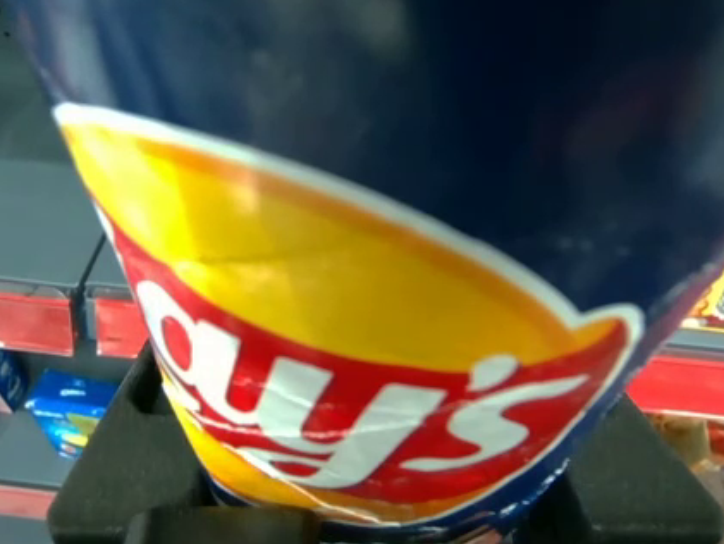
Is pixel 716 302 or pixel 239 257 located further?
pixel 716 302

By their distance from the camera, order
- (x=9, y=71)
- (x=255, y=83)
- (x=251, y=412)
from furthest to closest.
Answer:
(x=9, y=71), (x=251, y=412), (x=255, y=83)

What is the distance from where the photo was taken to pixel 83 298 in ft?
1.179

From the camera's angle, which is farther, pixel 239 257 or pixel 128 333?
pixel 128 333

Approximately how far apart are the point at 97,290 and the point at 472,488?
0.334 m

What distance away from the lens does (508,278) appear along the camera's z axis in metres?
0.047

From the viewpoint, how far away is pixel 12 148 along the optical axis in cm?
42.9

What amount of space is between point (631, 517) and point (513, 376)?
0.036 metres

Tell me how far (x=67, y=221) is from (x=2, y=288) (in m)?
0.064

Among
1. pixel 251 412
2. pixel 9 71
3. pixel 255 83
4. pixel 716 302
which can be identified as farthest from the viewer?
pixel 9 71

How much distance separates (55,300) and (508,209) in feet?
1.210

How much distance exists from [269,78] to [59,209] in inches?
16.30

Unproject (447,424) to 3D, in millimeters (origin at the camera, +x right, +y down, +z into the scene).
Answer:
(9, 16, 60)

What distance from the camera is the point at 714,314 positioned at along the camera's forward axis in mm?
366

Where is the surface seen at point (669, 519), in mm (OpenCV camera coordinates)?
(40, 32, 77)

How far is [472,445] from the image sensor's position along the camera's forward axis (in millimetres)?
64

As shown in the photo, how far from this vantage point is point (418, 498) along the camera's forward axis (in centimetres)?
7.1

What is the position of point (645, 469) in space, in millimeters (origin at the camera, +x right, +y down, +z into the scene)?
(40, 28, 83)

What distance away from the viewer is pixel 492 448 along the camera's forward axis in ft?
0.213

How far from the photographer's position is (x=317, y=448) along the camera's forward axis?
6.3 cm

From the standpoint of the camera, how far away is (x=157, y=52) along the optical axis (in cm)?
3.6

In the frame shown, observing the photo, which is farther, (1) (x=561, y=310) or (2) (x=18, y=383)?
(2) (x=18, y=383)
